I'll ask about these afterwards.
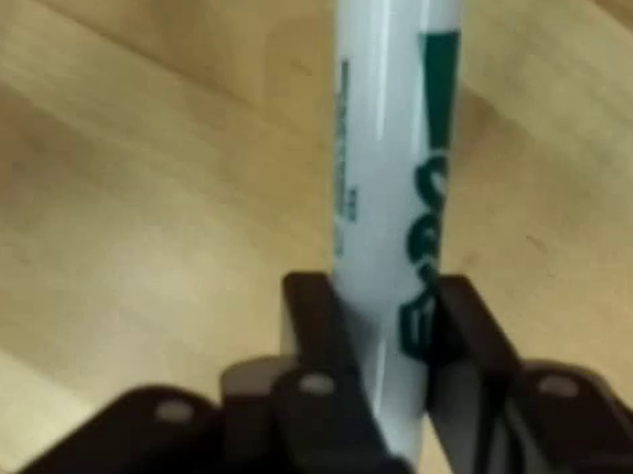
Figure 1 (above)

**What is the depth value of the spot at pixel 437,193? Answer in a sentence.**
The spot at pixel 437,193 is at a depth of 15.2 centimetres.

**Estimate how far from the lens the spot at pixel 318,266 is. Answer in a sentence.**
The image puts the spot at pixel 318,266 at a depth of 21.2 centimetres.

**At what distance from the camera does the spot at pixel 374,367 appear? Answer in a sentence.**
The camera sees the spot at pixel 374,367 at a depth of 16.0 centimetres.

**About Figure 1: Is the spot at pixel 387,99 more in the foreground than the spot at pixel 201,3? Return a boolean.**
true

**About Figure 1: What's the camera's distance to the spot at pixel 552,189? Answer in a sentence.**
From where the picture was taken, the spot at pixel 552,189 is about 21.0 centimetres away.

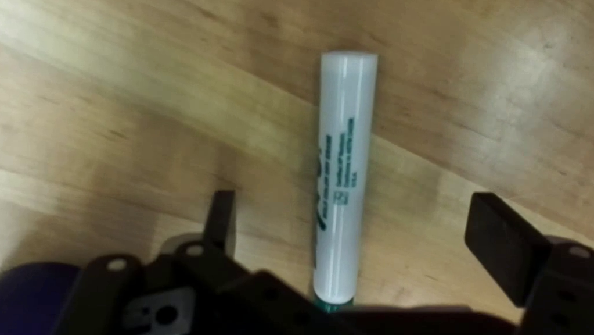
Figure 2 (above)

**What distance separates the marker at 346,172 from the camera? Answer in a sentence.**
From the look of it, the marker at 346,172 is 14.7 centimetres from the camera.

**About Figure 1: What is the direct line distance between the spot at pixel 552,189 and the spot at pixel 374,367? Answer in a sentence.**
The straight-line distance between the spot at pixel 552,189 and the spot at pixel 374,367 is 7.1 centimetres.

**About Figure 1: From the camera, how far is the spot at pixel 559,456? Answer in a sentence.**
From the lens, the spot at pixel 559,456 is about 11.4 centimetres away.

